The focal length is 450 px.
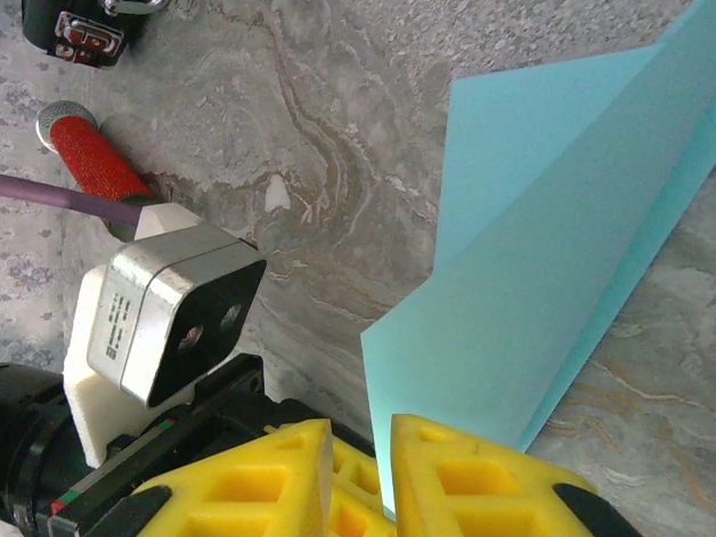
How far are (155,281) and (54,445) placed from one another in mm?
94

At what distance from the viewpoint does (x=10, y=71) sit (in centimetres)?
57.8

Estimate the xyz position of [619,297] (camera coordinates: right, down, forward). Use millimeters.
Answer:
(63, 7, 107)

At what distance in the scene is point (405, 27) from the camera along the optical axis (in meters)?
0.154

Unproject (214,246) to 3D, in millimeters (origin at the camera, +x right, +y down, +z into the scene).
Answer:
(-41, -6, 127)

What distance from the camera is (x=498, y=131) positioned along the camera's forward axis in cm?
12.9

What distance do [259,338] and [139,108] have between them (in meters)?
0.245

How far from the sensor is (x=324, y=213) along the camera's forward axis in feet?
0.616

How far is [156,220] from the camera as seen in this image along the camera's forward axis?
5.76 inches

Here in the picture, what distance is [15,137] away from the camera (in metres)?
0.582

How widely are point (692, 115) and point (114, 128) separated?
443 millimetres

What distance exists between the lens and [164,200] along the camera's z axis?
0.320 metres

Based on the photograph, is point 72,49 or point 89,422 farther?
point 72,49

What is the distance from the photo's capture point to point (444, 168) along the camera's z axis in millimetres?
144

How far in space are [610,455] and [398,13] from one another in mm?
152

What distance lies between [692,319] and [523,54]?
0.080m

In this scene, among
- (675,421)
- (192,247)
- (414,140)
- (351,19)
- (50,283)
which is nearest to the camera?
(675,421)

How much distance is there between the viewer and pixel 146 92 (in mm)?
344

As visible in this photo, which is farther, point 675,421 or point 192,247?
point 192,247

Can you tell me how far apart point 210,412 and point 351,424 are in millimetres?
57

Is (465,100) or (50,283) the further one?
(50,283)

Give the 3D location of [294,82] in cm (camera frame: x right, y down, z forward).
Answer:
(-2.9, -8.4, 20.2)

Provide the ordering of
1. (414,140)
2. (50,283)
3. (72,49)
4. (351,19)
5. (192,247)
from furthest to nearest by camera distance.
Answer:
(50,283), (72,49), (351,19), (414,140), (192,247)
